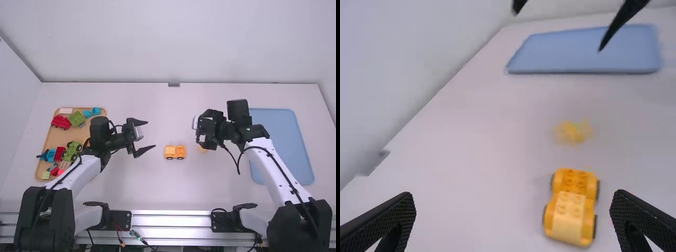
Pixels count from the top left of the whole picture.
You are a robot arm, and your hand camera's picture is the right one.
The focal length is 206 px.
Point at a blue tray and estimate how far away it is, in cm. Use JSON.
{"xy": [582, 49], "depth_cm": 58.7}
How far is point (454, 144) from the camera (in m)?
0.415
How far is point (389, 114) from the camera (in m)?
0.489
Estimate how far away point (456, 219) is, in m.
0.295
